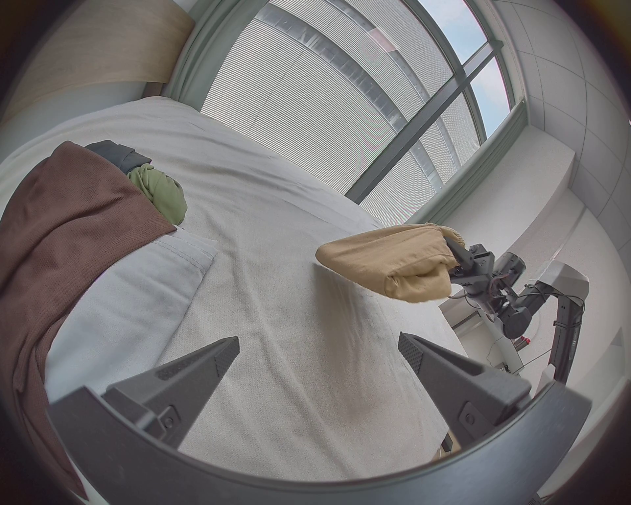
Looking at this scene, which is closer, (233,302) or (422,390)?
(233,302)

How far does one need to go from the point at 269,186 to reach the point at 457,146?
1957 mm

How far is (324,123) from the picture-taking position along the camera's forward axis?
102.7cm

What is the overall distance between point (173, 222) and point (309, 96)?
1192mm

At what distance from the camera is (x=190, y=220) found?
25.1 centimetres

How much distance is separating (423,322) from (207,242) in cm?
76.7

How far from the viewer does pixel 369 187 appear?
4.592 feet

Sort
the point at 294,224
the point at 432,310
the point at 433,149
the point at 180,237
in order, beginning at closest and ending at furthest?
the point at 180,237
the point at 294,224
the point at 432,310
the point at 433,149

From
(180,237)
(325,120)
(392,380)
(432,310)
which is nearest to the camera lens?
(180,237)

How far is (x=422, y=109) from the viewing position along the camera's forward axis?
40.85 inches

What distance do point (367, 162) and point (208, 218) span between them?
145.1 cm

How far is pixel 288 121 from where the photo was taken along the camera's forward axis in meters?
0.959

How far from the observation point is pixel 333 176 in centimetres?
135.9

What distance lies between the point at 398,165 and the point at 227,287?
160.1 centimetres

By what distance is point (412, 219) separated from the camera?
171.8cm

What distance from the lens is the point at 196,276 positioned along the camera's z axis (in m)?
0.188

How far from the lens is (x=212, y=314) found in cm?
18.8

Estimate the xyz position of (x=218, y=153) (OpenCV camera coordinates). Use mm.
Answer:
(-320, -326, 461)

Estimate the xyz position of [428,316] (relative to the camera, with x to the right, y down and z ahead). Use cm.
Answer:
(53.2, 29.8, 68.4)

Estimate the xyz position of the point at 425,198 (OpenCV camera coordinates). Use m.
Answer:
(1.209, -0.596, 1.630)

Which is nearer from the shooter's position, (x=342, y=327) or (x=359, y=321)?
(x=342, y=327)

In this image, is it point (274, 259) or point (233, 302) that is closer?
point (233, 302)

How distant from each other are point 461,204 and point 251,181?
2288mm
